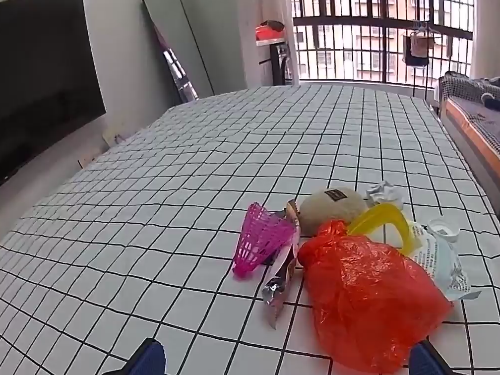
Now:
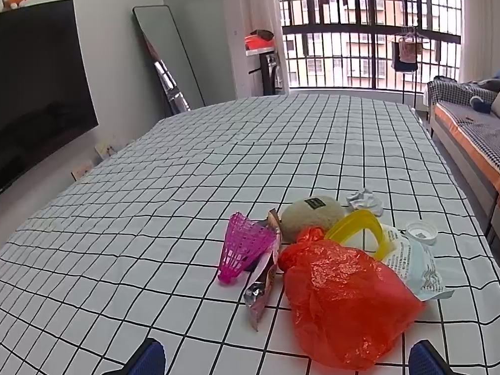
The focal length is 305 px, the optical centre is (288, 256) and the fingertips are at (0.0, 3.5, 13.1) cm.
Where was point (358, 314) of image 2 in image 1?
[388, 315]
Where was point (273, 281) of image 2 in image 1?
[292, 277]
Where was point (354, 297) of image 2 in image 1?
[385, 296]
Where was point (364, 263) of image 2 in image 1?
[395, 260]
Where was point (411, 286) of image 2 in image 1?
[440, 285]
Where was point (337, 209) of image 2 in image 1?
[359, 202]
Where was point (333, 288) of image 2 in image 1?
[364, 287]
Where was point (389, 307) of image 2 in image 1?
[419, 307]
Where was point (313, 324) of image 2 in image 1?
[340, 324]
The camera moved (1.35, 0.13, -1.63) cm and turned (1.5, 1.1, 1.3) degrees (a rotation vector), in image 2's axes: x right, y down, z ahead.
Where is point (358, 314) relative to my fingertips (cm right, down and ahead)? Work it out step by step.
Same point in image 1: (388, 315)
Lens distortion: too large to triangulate
Estimated depth: about 19.6 cm
Right of the camera: about 4.7 cm
Down from the camera: about 3.8 cm
Offset = (right, down, depth) - fingertips = (4.7, 3.8, 19.6) - (0.0, 3.5, 13.1) = (4.7, 0.3, 6.5) cm
Would closing now pinch that exact spot? no
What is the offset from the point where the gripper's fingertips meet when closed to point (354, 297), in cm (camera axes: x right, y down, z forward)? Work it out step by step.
Same point in image 1: (385, 296)
Lens distortion: too large to triangulate
Estimated depth: about 19.4 cm
Right of the camera = (x - centre x) * depth / focal length = (354 - 288) * 19.4 / 305 = 4.2 cm
Down from the camera = (y - centre y) * depth / focal length = (297 - 256) * 19.4 / 305 = 2.6 cm
Offset = (right, down, depth) - fingertips = (4.2, 2.6, 19.4) - (0.0, 3.5, 13.1) = (4.2, -0.9, 6.3) cm
Would closing now pinch that exact spot? no
